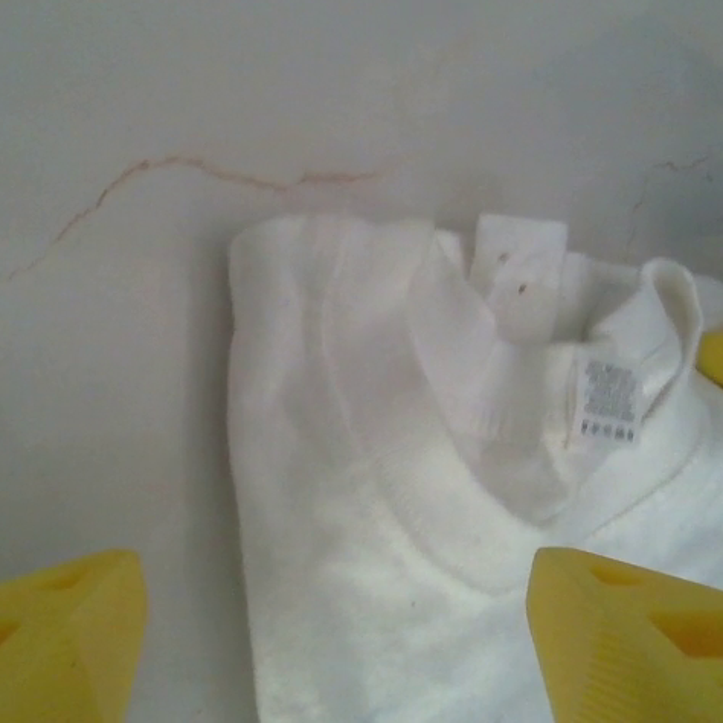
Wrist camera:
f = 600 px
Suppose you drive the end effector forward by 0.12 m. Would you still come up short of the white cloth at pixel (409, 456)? no
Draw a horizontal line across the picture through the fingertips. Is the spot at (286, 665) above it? no
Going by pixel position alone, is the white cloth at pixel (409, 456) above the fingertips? yes
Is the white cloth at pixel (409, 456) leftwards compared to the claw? no
